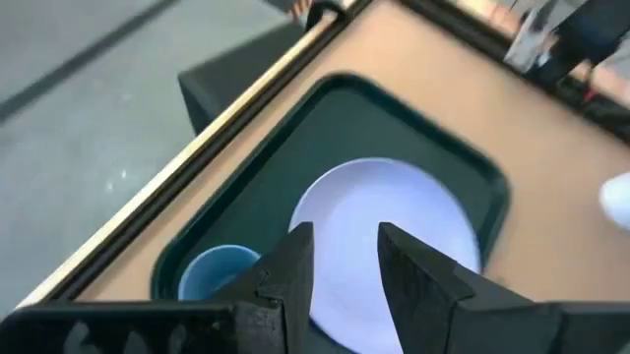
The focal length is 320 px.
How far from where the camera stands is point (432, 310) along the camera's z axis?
6.6 centimetres

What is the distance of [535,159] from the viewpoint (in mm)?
561

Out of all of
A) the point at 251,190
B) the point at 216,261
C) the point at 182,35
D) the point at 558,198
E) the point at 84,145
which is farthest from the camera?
the point at 182,35

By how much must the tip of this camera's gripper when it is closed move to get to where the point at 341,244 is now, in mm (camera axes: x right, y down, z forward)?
(21, 68, 321)

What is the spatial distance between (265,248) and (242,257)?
0.10m

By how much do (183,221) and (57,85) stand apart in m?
1.43

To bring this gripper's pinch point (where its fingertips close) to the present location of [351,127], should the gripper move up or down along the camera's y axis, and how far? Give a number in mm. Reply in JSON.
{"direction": "up", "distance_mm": 105}

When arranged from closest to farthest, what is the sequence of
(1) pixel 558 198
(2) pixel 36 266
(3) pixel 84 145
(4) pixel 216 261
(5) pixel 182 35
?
(4) pixel 216 261, (1) pixel 558 198, (2) pixel 36 266, (3) pixel 84 145, (5) pixel 182 35

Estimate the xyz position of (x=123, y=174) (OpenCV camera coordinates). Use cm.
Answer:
(-77.1, -2.2, 125.5)

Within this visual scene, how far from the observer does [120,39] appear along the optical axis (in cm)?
151.8

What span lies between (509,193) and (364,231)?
0.790 feet

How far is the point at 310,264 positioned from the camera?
88 mm

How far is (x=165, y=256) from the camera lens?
0.39 meters

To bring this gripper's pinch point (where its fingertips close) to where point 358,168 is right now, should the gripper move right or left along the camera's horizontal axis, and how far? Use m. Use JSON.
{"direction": "right", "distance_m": 0.049}

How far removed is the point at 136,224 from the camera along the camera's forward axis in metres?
0.41

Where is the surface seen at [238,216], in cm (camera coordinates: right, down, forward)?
(-10.8, 5.0, 43.6)

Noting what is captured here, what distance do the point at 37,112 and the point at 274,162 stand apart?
140.6cm

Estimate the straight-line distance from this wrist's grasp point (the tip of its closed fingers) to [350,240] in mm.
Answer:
334

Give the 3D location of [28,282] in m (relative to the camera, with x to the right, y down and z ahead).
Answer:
(-0.982, 0.348, 1.068)

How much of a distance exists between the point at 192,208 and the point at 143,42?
146.4 centimetres

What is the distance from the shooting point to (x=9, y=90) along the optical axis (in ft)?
4.37

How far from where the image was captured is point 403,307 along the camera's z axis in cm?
8.2

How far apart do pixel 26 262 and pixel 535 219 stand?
1499 millimetres

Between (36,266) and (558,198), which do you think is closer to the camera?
(558,198)

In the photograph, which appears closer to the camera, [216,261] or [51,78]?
[216,261]

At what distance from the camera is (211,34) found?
63.23 inches

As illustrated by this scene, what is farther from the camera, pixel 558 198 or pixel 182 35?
pixel 182 35
